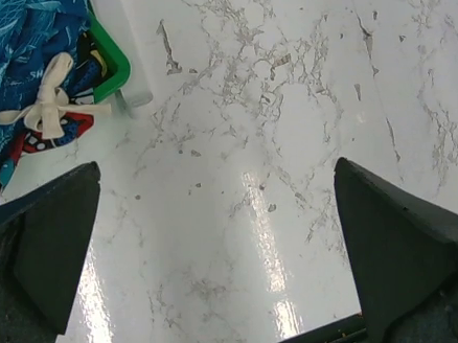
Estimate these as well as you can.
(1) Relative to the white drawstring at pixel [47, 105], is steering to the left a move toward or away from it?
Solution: toward
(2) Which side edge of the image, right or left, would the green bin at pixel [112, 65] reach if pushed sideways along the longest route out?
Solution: right
